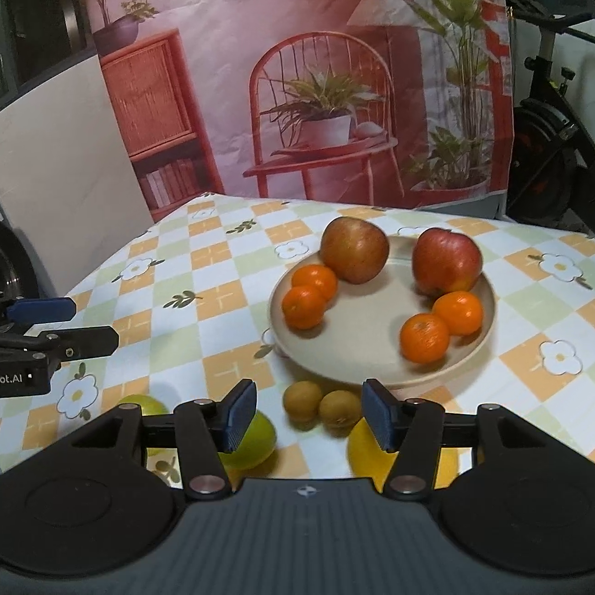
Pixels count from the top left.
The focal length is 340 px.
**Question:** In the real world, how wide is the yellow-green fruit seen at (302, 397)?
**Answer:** 0.026 metres

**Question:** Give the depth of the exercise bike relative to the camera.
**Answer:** 0.904 metres

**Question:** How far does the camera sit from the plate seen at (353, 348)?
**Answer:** 0.271 metres

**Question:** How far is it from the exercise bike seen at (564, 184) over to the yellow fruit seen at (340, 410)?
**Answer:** 1.230 metres

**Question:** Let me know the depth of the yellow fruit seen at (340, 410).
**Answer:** 0.209 metres

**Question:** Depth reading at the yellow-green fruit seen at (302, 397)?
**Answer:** 0.221 metres

